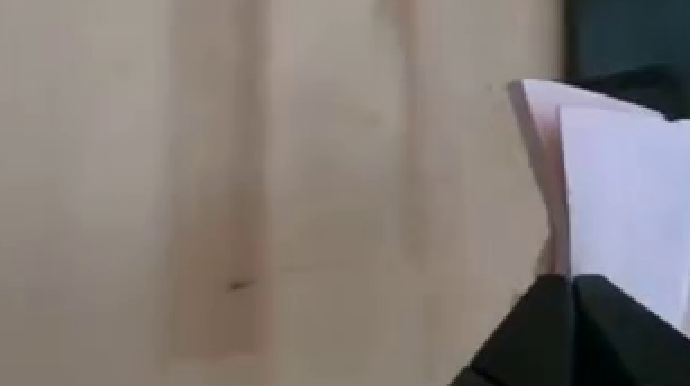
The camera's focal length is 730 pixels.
depth reading for point (198, 191) (cm): 19.9
sensor-to-point (205, 194) distance (cm): 20.0
dist point (198, 191) to point (205, 194) (cm): 0.2
farthest of point (273, 41) and point (677, 95): point (677, 95)
point (551, 290) camera depth (cm): 9.3
